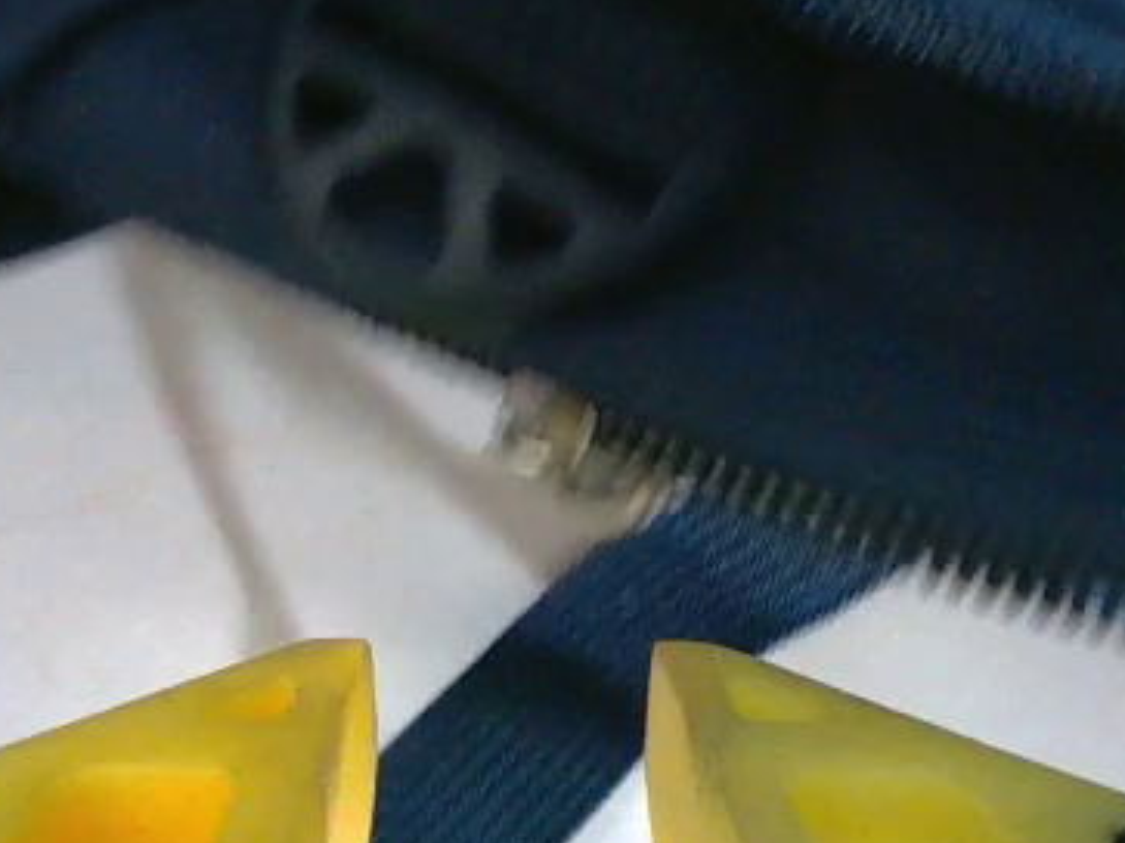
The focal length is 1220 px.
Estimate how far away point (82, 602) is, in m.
0.19
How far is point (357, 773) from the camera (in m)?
0.09
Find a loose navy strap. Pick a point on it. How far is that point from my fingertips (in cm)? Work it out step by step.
Where the fingertips would meet: pixel (513, 702), depth ≈ 9.4 cm
Loose navy strap: pixel (503, 767), depth ≈ 15.3 cm
Forward = object depth − fingertip depth = 15.3 − 9.4 = 5.9 cm
Right of the fingertips ≈ 0.0 cm
Down from the fingertips ≈ 3.0 cm
Total distance = √(forward² + right² + down²) = √(5.9² + 0.0² + 3.0²) = 6.6 cm
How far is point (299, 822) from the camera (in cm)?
6.6
